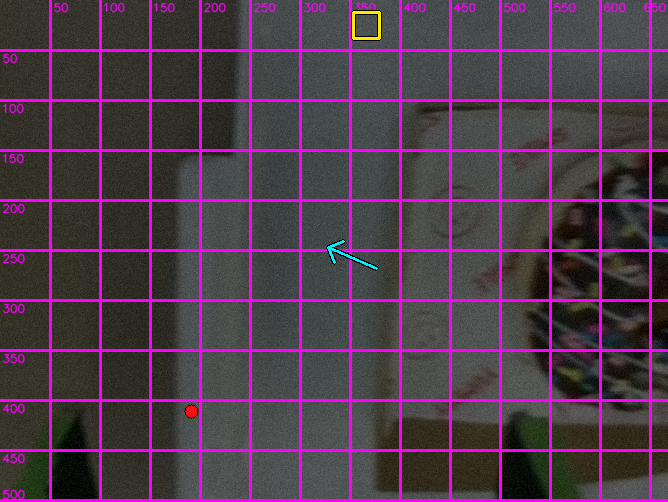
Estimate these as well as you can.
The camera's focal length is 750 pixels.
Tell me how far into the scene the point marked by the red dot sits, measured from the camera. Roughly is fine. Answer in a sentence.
Seen from the camera, the point marked by the red dot lies at a depth of 9 in.
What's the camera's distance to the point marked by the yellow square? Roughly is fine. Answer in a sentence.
The camera's distance to the point marked by the yellow square comes out to 8 in.
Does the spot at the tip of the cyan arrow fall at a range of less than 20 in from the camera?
Yep
